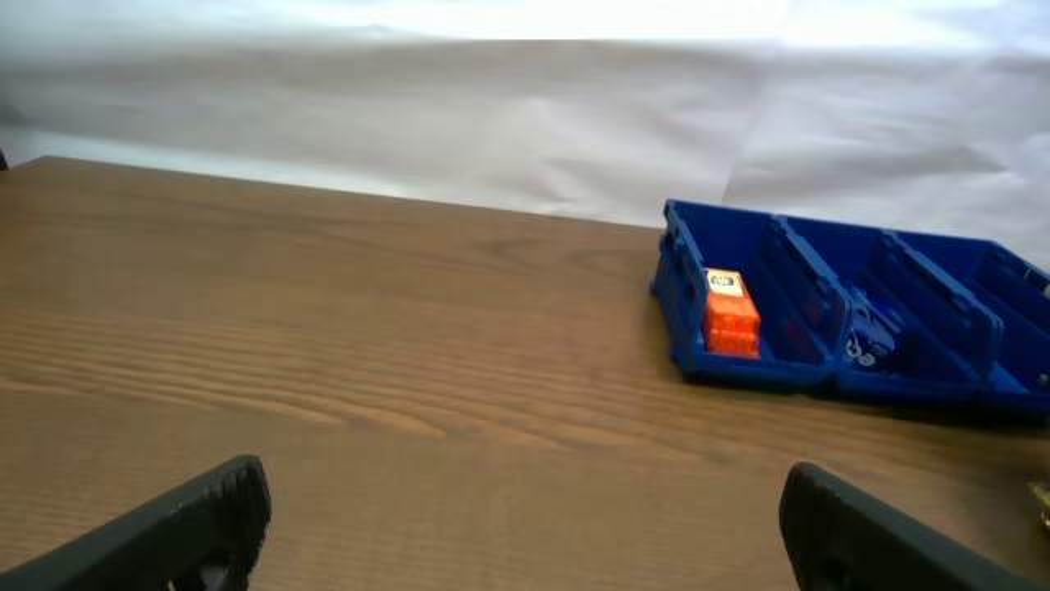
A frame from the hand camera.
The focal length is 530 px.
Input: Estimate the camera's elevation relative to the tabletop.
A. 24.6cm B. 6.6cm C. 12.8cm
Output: A
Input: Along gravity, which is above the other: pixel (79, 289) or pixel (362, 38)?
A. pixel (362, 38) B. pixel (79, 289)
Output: A
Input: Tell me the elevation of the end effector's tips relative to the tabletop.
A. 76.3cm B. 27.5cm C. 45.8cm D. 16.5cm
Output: D
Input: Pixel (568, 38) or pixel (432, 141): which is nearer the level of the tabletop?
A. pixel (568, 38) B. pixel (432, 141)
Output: B
